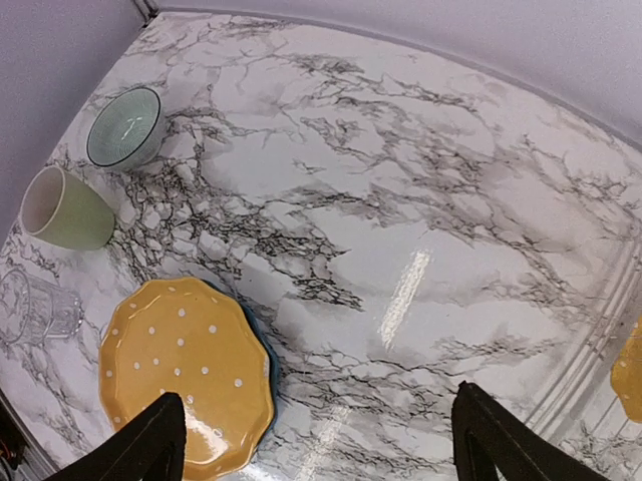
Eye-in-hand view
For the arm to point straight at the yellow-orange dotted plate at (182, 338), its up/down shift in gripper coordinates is 12.6cm down.
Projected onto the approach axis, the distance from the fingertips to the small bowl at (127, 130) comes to 36.0cm.
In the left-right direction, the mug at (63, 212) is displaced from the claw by 25.2cm left.
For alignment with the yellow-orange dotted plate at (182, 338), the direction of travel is left.
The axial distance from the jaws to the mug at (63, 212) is 21.0cm.
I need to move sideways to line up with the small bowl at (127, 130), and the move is 24.3cm left.
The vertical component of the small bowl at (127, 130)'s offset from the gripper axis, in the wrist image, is 4.1cm up.
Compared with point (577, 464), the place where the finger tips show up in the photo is higher.
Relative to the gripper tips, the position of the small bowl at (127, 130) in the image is higher.
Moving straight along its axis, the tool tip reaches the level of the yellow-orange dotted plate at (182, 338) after 16.6cm.
